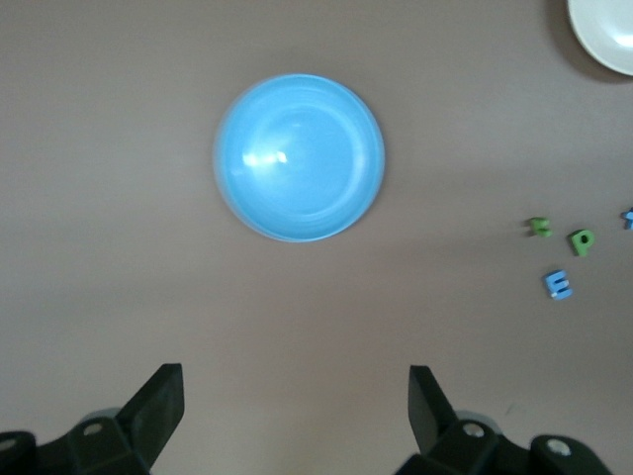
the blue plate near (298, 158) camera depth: 48 centimetres
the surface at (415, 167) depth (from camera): 49 centimetres
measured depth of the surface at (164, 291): 53 centimetres
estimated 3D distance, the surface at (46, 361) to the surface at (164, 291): 22 centimetres
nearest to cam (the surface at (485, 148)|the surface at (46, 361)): the surface at (485, 148)
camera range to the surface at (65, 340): 55 centimetres
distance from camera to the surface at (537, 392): 54 centimetres
